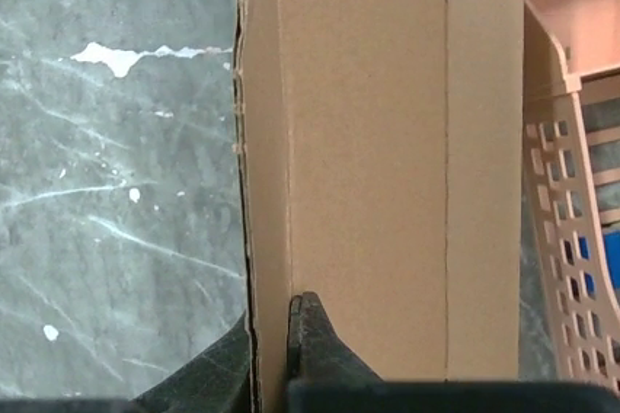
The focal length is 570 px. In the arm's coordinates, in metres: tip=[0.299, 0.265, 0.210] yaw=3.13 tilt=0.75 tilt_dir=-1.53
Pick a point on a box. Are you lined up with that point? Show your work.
Box: at (379, 42)
Spot straight below the gripper: (311, 263)
Offset right in the image ≈ 0.022 m
Offset up in the image ≈ 0.073 m
Image right, in the arm's axes = (cos(yaw), sin(yaw)) = (cos(3.13), sin(3.13)) = (-1.000, 0.012)
Image up, in the arm's axes = (-sin(yaw), cos(yaw)) = (-0.012, -1.000)
Move = offset right · image right + offset up · image up = 0.022 · (-1.000, 0.012) + 0.073 · (-0.012, -1.000) = (-0.023, -0.073) m
New position = tip + move = (0.299, 0.265) + (-0.023, -0.073) = (0.276, 0.192) m
Length of the move = √((-0.023)² + (-0.073)²) = 0.077 m
Lined up (within 0.02 m)? 0.077 ≥ 0.02, so no
